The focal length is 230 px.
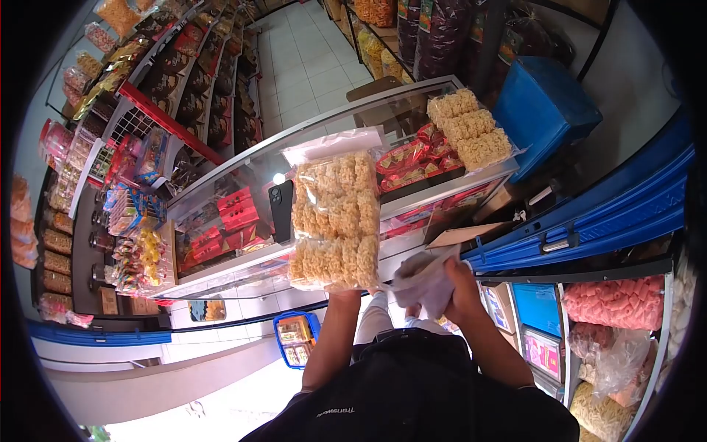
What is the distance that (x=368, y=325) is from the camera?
0.806m

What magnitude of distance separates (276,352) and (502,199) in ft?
5.375

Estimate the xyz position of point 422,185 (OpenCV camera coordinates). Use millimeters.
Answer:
(161, -85, 533)

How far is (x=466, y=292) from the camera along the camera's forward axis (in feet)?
0.972

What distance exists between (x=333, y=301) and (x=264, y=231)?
1.223ft

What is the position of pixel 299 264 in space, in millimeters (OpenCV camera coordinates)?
(-86, 67, 330)

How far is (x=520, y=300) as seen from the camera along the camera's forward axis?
2.699 ft

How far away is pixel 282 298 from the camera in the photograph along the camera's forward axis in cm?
166.3

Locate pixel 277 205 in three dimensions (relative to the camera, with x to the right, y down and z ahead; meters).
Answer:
(-0.211, -0.038, 0.578)

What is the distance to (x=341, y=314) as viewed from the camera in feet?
1.217

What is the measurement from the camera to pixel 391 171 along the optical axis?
65.2 centimetres

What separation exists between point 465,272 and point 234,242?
2.004 feet

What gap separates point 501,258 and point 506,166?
0.591 metres

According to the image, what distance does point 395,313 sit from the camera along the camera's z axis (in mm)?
1563

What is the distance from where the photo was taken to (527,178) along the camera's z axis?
0.587m

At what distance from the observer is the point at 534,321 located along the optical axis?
0.684 metres
